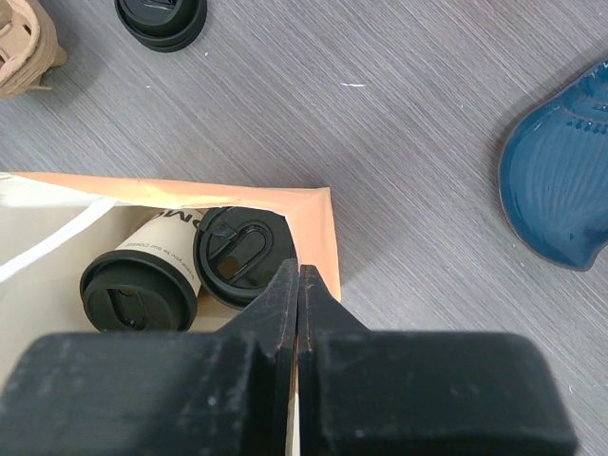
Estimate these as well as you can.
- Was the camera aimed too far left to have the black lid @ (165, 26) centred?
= no
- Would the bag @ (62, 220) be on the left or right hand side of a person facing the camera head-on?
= right
